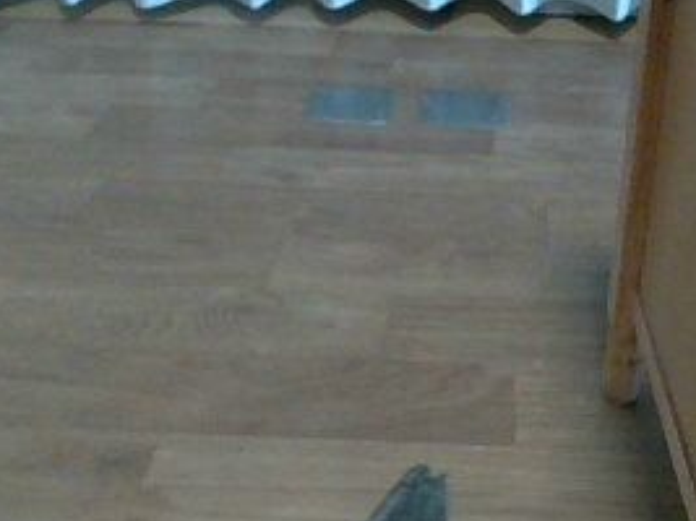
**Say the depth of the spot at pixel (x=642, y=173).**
Roughly 0.837 metres.

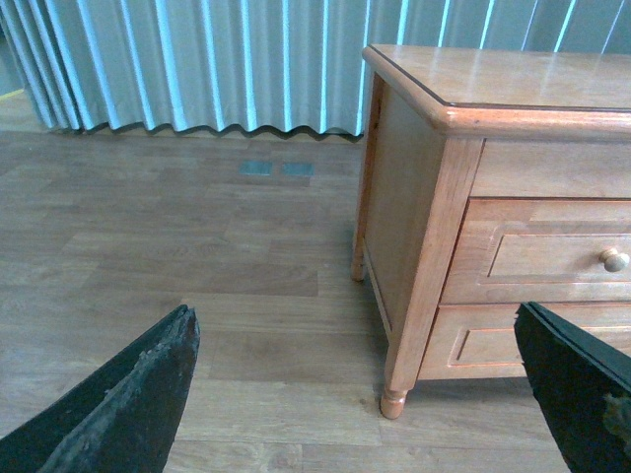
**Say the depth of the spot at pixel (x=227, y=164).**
Roughly 1.694 metres.

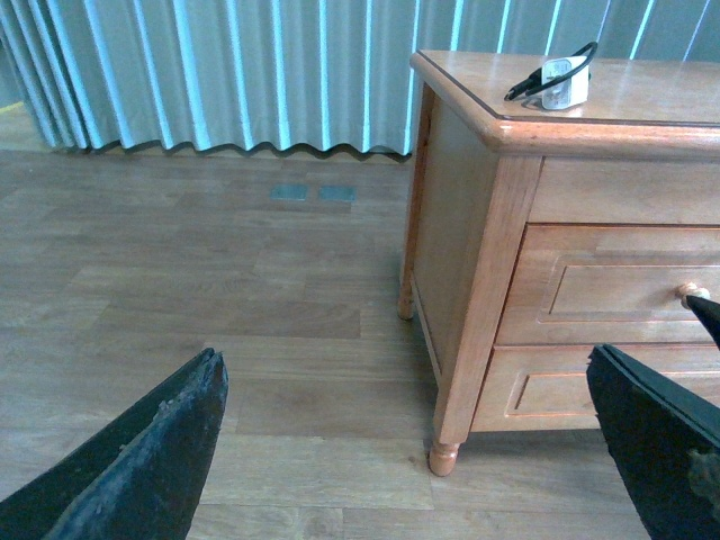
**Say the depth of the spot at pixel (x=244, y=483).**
Roughly 0.661 metres.

